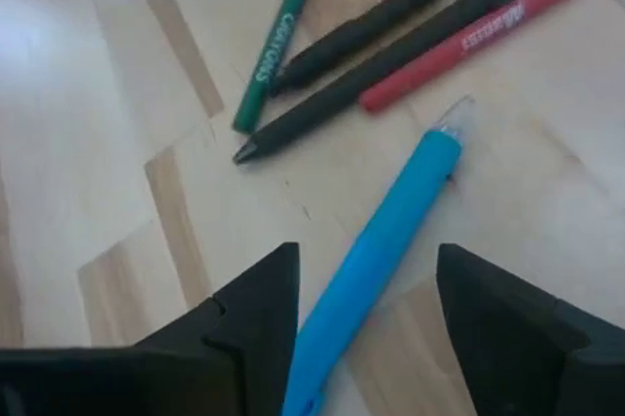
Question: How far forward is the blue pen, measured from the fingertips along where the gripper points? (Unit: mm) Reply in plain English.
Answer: 14 millimetres more.

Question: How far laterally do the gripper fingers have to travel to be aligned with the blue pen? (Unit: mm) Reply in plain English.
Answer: My estimate is 1 millimetre left.

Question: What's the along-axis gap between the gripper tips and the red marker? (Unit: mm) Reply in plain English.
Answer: Roughly 60 millimetres ahead of the tips.

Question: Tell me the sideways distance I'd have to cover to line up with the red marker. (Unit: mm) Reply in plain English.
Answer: Around 44 millimetres right.

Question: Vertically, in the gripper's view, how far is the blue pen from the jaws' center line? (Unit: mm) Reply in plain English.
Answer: Approximately 15 millimetres down.

